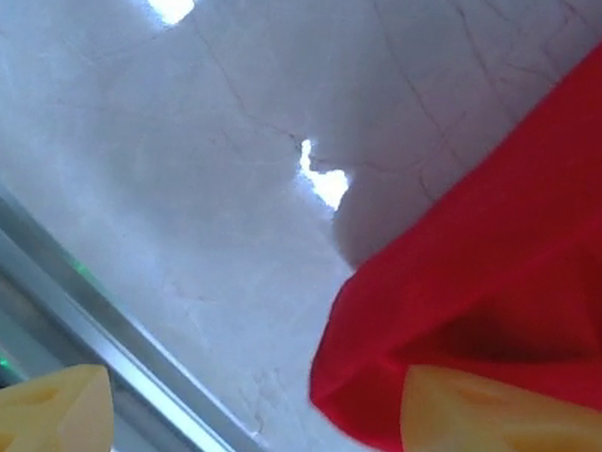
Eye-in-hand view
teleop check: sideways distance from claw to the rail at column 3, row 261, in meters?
0.063 meters left
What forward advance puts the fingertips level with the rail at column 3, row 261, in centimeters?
about 5.7 centimeters
